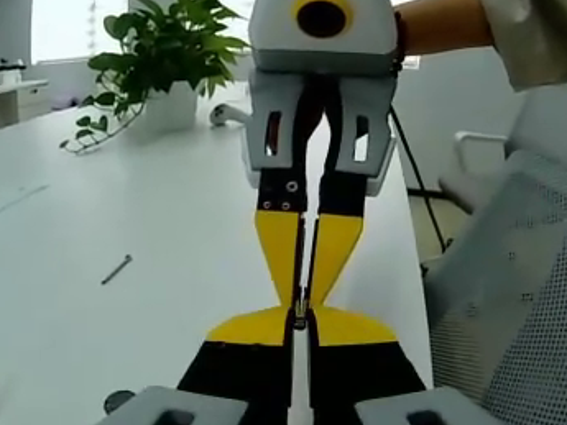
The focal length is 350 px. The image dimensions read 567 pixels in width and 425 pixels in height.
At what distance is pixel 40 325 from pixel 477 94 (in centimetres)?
246.0

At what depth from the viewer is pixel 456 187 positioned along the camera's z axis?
1.281m

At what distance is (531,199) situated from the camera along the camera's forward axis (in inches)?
9.03

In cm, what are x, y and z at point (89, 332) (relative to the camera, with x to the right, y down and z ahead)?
(-16.0, 10.6, 24.8)

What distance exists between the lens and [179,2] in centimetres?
72.5

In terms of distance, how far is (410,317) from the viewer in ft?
0.929

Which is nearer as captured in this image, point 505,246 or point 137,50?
point 505,246

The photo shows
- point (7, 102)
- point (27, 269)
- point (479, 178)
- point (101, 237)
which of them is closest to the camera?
point (27, 269)

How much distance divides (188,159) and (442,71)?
2003mm

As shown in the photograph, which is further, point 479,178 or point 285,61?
point 479,178

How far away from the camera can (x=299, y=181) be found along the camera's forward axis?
167mm

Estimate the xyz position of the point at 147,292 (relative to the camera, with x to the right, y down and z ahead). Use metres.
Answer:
(-0.127, 0.079, 0.304)

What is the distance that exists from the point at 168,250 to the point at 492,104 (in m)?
2.336

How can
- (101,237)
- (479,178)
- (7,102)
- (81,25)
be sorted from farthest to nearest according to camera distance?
1. (81,25)
2. (7,102)
3. (479,178)
4. (101,237)

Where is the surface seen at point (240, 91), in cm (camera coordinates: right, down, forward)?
(-19.7, -54.7, 150.4)

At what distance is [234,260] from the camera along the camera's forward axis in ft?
1.187

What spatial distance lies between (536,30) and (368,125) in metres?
0.210

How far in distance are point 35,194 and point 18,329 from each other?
0.317 metres

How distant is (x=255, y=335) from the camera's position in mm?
96

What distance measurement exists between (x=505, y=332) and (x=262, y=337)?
21.4 centimetres

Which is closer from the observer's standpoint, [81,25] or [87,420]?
[87,420]

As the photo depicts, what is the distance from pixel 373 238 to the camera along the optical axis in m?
0.408

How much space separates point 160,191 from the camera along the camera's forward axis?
19.94 inches
